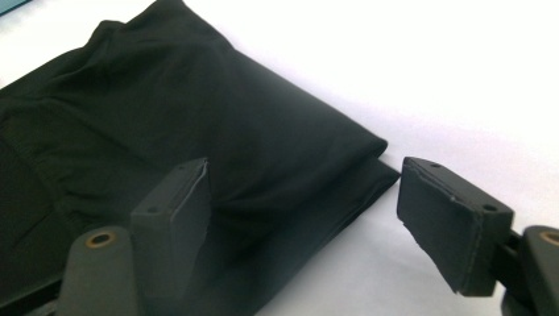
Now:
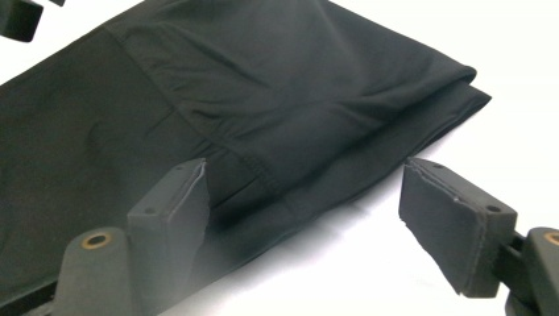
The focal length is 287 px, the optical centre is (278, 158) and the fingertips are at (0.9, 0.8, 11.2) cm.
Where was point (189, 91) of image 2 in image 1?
[73, 182]
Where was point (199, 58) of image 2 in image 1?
[88, 140]
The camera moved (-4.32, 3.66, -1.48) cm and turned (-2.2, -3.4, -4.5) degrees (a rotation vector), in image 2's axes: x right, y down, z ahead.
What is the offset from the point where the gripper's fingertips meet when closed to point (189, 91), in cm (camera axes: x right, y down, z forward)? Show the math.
Match in image 1: (73, 182)
Lens distortion: small
With the camera's turn undone = (73, 182) rotated by (2.2, 3.4, 4.5) degrees = (97, 155)
Shift in x = 97 - 189 = -92 px
Pixels from centre = 97 - 278 = -181 px
Depth = (focal length * move right - pixels from centre * move ahead) / shift = (287 * (-4.32) - (-181) * (-1.48)) / (-92) = (-1239.84 - 267.88) / (-92) = -1507.72 / (-92) = 16.4 cm
Right of the camera = (x - centre x) * depth / focal length = (189 - 278) * 16.4 / 287 = -5.1 cm
Down from the camera = (y - centre y) * depth / focal length = (91 - 158) * 16.4 / 287 = -3.8 cm
Offset = (right, down, depth) - fingertips = (-5.1, -3.8, 16.4) - (0.9, 0.8, 11.2) = (-6.0, -4.6, 5.2) cm
Between the fingers? no
